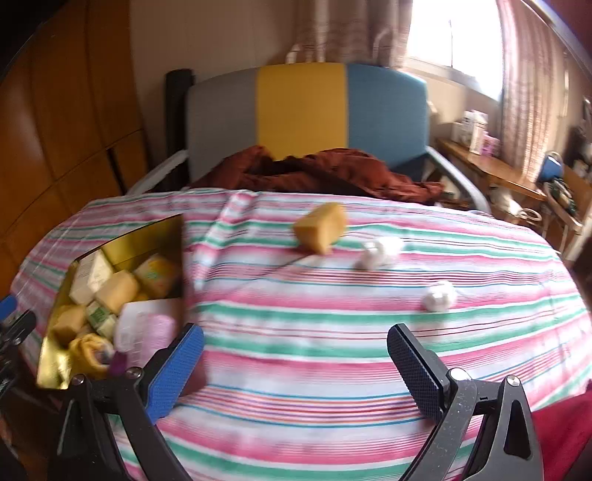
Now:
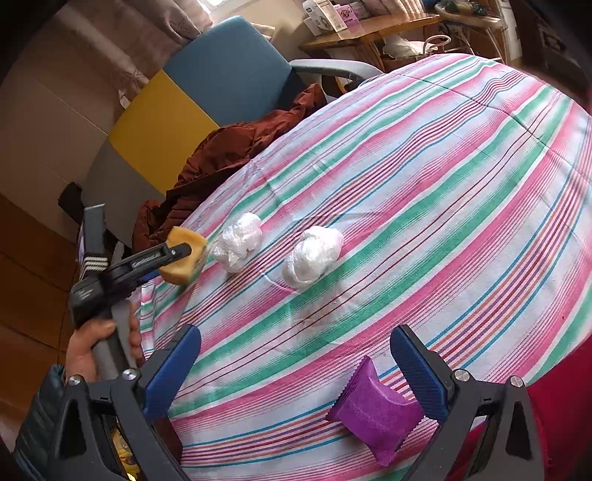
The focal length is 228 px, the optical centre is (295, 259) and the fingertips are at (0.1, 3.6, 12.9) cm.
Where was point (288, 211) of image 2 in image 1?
[418, 259]
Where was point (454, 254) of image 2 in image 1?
[498, 342]
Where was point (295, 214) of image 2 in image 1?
[422, 265]
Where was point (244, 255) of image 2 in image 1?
[383, 264]
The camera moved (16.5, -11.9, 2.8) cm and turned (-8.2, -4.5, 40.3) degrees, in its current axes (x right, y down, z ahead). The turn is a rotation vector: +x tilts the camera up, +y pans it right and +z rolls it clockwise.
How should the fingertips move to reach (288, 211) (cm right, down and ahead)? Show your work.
Same point in image 1: (418, 259)
Lens distortion: too large to triangulate
Estimated depth: about 26.7 cm
Right of the camera = (x - centre x) * depth / focal length = (288 - 295) * 26.7 / 228 = -0.8 cm
Down from the camera = (y - centre y) * depth / focal length = (211 - 259) * 26.7 / 228 = -5.6 cm
Offset = (right, down, depth) - fingertips = (-0.8, -5.6, 26.7) - (0.1, 3.6, 12.9) = (-0.9, -9.2, 13.8) cm
If I closed now, would that point be between the fingertips? no
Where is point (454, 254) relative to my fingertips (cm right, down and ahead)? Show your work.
Same point in image 1: (498, 342)
Lens distortion: too large to triangulate
Estimated depth: about 14.8 cm
Right of the camera: about 12.6 cm
Down from the camera: about -0.4 cm
Offset = (right, down, depth) - fingertips = (12.6, -0.4, 14.8) - (0.1, 3.6, 12.9) = (12.5, -4.0, 1.9) cm
If I closed now, would that point be between the fingertips? no
